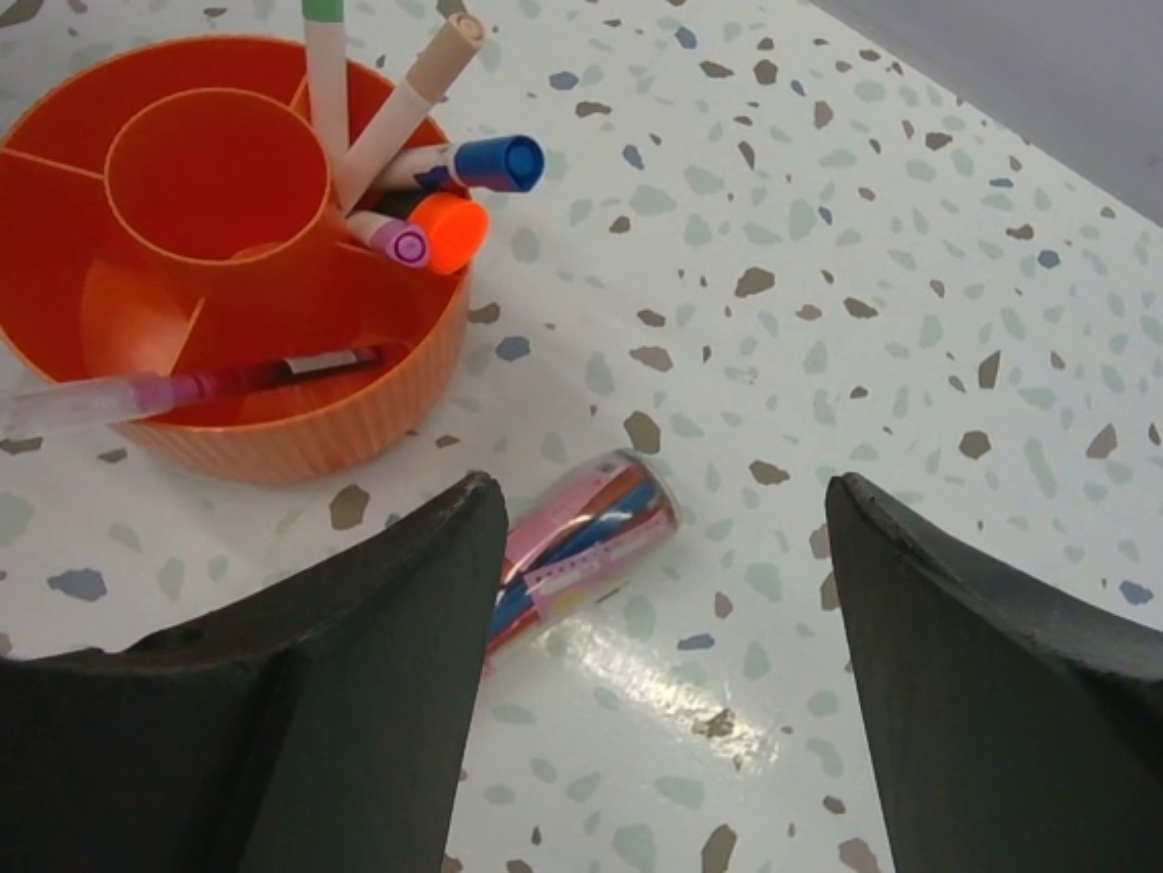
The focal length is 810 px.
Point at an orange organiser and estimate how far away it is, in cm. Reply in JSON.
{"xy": [125, 189], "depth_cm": 23.8}
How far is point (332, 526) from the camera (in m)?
0.325
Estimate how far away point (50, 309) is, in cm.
27.5
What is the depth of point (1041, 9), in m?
0.466
